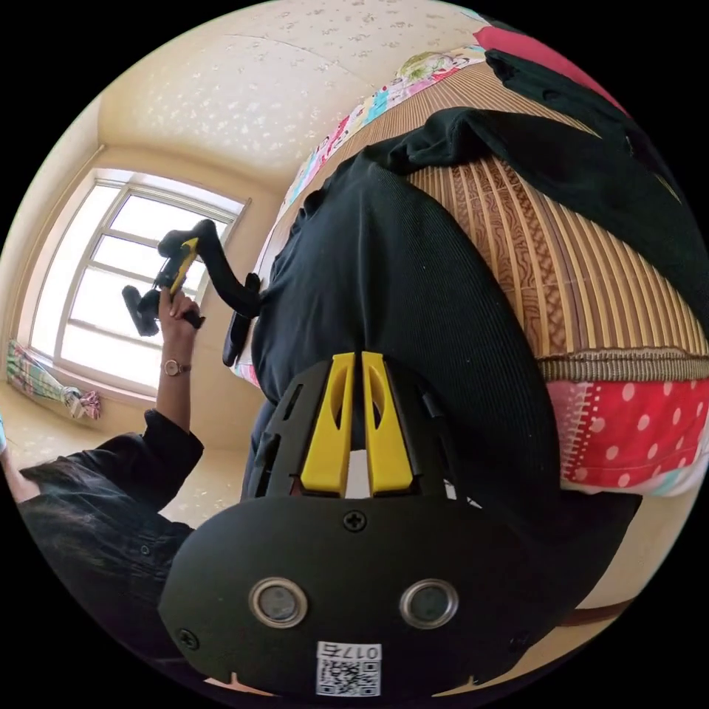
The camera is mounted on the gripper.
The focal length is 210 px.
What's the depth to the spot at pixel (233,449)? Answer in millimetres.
1368 millimetres.
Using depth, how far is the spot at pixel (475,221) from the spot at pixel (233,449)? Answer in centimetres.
177.4 centimetres.
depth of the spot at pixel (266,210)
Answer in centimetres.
145.1 centimetres.
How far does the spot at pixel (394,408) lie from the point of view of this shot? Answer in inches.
3.3 inches.
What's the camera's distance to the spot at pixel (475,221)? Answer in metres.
0.113 metres.
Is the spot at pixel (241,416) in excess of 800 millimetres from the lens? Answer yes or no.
Yes.
